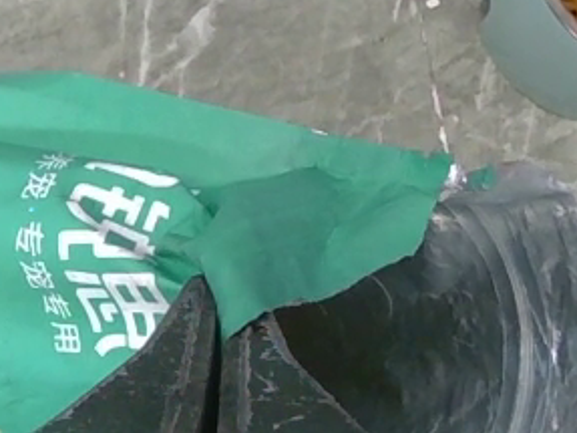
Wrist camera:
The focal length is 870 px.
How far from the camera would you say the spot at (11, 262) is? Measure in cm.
About 19.4 centimetres from the camera.
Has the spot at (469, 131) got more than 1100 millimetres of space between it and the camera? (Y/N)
N
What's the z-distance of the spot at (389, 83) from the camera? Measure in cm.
Roughly 44.7 centimetres.
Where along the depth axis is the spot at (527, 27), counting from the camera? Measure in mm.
The spot at (527, 27) sits about 423 millimetres away.
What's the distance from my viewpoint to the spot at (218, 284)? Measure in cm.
Looks like 13.6 centimetres.
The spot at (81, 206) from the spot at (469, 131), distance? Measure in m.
About 0.306 metres.
